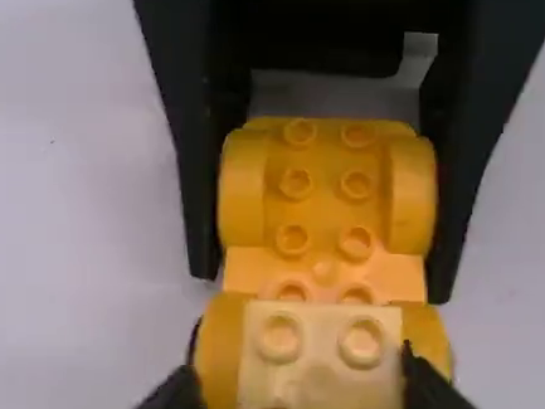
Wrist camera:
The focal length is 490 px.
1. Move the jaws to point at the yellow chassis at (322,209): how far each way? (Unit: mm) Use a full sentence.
Relative to where the gripper currently aims, the yellow chassis at (322,209) lies 6 mm to the right and 17 mm up.
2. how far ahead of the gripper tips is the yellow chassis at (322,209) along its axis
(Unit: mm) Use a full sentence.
Depth-wise, along the approach, the yellow chassis at (322,209) lies in front of the fingers by 44 mm.
